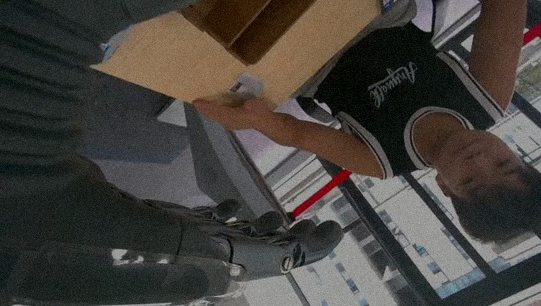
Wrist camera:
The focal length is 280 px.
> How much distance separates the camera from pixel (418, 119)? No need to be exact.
approx. 74cm
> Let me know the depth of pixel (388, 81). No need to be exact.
approx. 80cm
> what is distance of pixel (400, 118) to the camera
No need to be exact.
approx. 77cm
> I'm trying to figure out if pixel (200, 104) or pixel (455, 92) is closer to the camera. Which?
pixel (200, 104)
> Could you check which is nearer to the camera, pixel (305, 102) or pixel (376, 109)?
pixel (376, 109)
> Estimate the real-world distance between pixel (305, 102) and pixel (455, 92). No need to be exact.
approx. 48cm
